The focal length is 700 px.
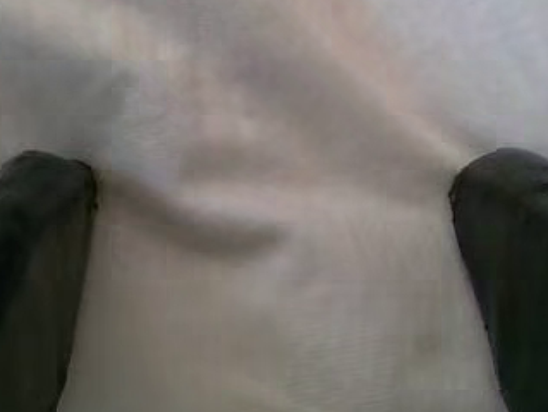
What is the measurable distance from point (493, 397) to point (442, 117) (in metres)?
0.040

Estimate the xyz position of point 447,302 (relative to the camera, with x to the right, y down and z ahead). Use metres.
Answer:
(0.024, 0.013, 0.099)

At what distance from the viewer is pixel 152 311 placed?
9.5 cm

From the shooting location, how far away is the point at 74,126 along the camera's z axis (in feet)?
0.308

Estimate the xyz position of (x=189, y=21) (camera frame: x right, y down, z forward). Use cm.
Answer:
(-1.2, -2.6, 9.5)

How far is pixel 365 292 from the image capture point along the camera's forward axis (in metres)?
0.096

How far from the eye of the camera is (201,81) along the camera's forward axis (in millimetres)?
95

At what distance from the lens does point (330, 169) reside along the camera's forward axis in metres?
0.102

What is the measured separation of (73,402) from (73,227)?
0.025m

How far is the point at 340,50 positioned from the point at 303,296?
3.8cm

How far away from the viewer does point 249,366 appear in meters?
0.094

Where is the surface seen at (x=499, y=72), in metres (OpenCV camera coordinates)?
(0.034, -0.021, 0.108)

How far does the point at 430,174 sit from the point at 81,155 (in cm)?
5.0

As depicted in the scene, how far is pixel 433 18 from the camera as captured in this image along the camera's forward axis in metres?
0.109

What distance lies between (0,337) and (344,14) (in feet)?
0.234

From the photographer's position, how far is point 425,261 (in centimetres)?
9.9

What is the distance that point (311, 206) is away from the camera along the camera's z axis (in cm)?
9.9
